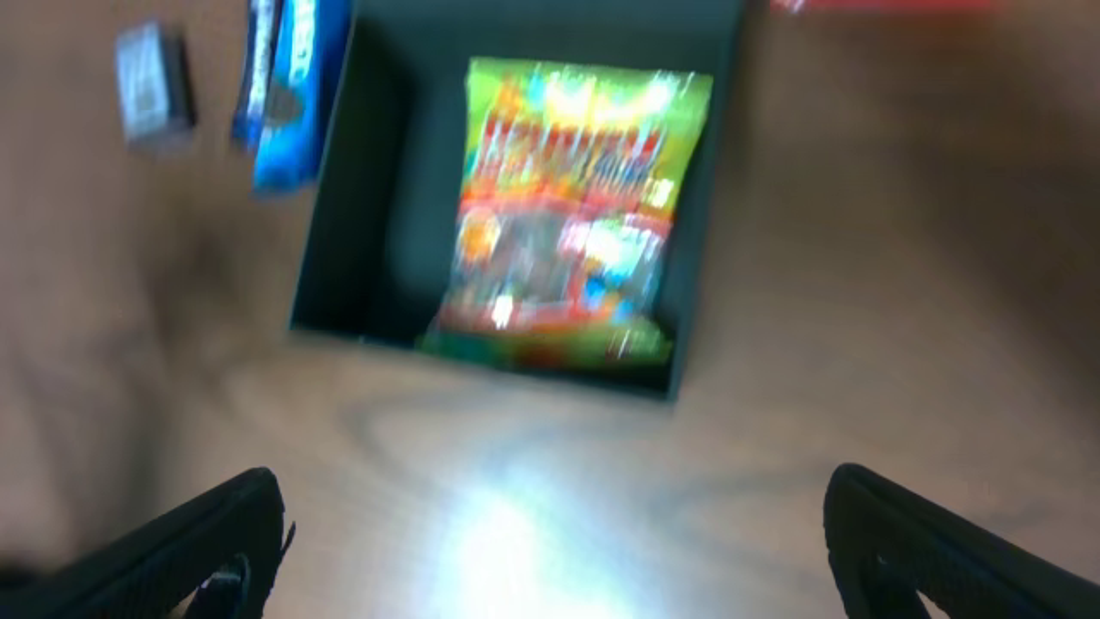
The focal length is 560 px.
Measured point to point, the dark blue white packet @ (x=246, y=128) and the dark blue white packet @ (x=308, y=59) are 6.8 cm apart.
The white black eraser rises 2.4 cm from the table.
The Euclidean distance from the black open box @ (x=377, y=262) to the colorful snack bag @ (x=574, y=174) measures 13.7 cm.
